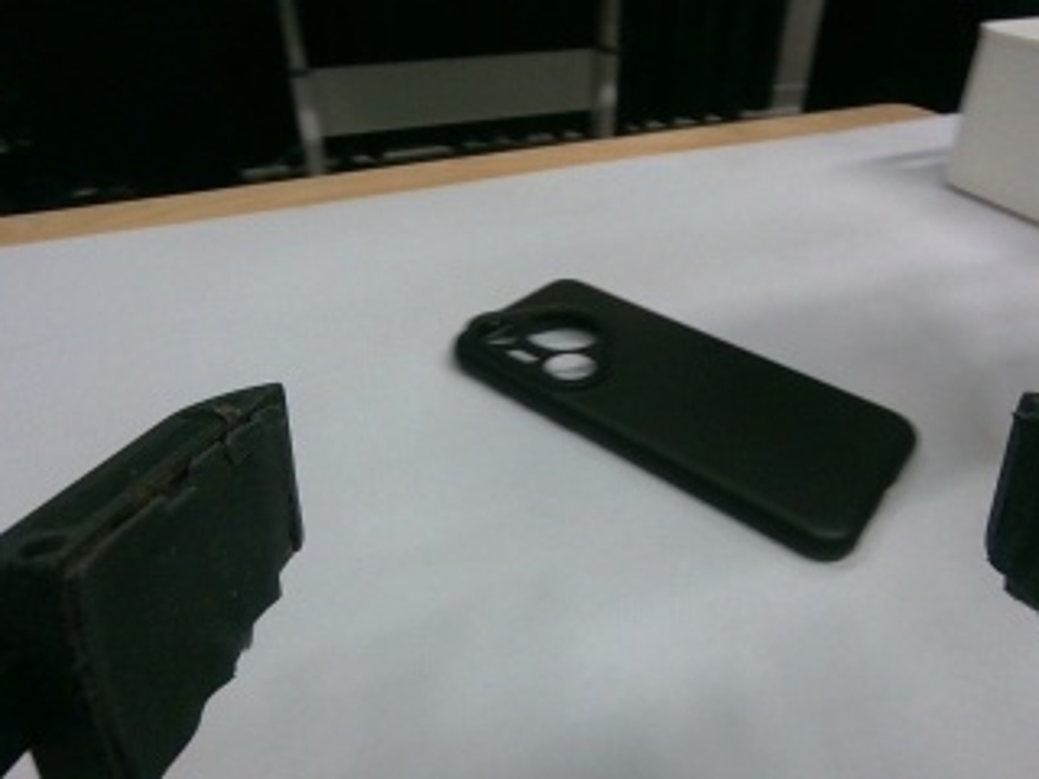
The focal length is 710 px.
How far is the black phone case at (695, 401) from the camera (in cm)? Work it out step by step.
Real size ≈ 16.0 cm
Opposite edges: (513, 303), (879, 500)
Size in pixels = √((879 − 513)² + (500 − 303)²) = 416 px
Depth = focal length × real size ÷ size in pixels = 710 × 16.0 ÷ 416 = 27.3 cm
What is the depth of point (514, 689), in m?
0.172
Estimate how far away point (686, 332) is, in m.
0.286
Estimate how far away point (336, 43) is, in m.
1.627
